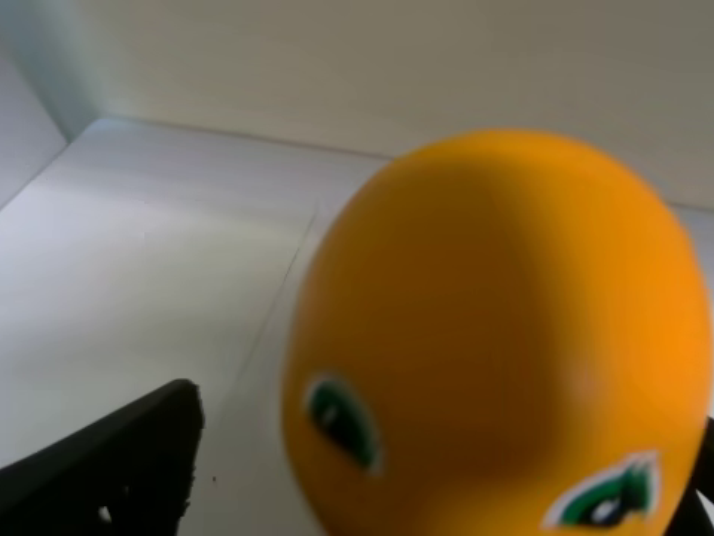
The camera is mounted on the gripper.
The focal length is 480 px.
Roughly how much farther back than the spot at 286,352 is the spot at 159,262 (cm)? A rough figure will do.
around 4 cm
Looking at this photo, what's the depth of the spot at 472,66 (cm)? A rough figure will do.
around 21 cm
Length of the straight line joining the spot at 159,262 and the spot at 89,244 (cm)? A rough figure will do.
around 4 cm
